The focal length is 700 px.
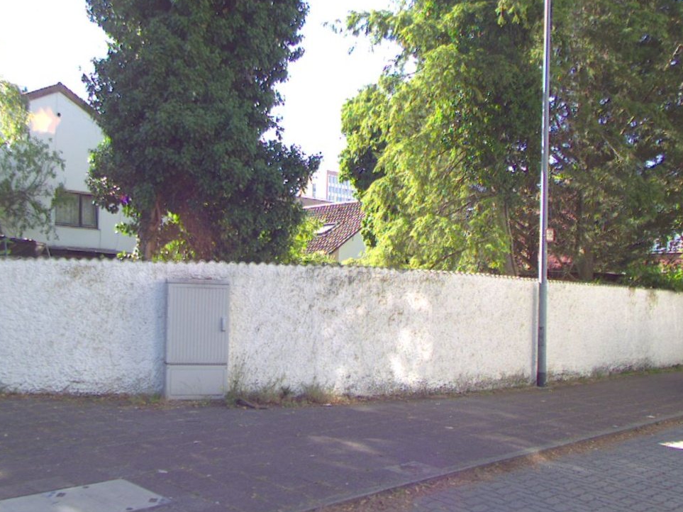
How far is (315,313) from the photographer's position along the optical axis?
9173 millimetres

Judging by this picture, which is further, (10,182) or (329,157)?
(10,182)

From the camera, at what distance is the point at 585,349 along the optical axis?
44.6ft

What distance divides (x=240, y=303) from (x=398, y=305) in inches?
90.9

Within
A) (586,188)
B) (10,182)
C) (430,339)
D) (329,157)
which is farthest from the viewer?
(10,182)

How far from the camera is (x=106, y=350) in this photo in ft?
26.9

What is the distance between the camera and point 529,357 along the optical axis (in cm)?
1205

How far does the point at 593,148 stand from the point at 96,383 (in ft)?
43.8

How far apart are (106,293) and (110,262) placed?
37 centimetres

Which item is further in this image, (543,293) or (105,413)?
(543,293)

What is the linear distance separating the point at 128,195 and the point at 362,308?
11.7 feet

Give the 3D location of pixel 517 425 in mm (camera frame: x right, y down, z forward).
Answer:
(1896, 1780, 7902)

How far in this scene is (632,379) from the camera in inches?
538

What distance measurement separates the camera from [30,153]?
68.6 feet

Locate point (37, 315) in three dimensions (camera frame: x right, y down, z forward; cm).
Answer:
(-366, 68, 809)

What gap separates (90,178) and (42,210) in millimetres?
13636

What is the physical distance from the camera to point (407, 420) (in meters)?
7.74

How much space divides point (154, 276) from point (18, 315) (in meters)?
1.71

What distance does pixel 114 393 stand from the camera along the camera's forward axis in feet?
26.7

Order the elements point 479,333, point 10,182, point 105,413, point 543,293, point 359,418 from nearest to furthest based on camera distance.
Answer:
point 105,413, point 359,418, point 479,333, point 543,293, point 10,182

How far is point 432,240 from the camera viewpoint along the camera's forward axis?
17417 mm

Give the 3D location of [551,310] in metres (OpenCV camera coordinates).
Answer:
(3.56, 0.93, 12.65)

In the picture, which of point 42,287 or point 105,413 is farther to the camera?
point 42,287
